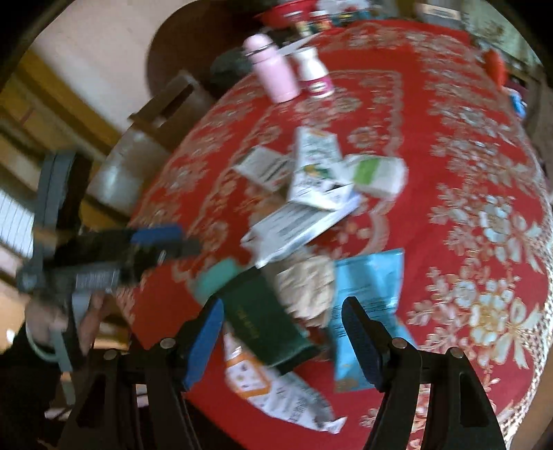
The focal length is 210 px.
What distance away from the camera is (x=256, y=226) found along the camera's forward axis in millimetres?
198

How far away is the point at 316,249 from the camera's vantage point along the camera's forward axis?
0.221 metres

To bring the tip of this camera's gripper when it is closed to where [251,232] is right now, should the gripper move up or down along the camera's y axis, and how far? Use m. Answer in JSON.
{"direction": "up", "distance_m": 0.049}

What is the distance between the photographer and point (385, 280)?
0.160m

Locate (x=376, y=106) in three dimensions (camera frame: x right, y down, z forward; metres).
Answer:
(0.165, -0.234, 0.275)

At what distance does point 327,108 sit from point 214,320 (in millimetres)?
378

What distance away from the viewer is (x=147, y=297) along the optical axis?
314 mm

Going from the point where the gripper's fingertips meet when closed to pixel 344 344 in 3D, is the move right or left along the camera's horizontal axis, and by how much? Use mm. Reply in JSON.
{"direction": "right", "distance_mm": 52}

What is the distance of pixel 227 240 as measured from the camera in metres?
0.280

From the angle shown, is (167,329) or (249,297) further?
(167,329)

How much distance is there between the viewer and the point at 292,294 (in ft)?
0.507

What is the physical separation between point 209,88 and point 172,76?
0.281 m

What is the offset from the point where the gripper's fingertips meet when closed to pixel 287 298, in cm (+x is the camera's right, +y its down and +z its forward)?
(0.5, 0.3, 2.6)

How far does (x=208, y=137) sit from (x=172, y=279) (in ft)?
1.154

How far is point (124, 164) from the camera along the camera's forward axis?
72.0 centimetres

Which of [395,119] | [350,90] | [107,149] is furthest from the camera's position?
[107,149]

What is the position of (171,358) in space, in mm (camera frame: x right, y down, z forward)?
(-43, 45, 70)

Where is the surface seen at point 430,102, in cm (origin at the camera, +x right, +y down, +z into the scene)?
(26.2, -24.6, 23.3)

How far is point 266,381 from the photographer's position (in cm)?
15.4

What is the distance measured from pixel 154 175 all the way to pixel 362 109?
3.030 ft

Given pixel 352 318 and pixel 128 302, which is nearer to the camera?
pixel 352 318

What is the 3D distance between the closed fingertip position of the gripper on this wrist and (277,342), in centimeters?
3.0

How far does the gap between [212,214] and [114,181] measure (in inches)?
30.65

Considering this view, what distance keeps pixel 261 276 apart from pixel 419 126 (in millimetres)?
300

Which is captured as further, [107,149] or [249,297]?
[107,149]

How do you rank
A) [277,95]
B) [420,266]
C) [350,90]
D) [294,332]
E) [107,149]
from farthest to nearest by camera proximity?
[107,149], [277,95], [350,90], [420,266], [294,332]

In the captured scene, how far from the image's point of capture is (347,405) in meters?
0.143
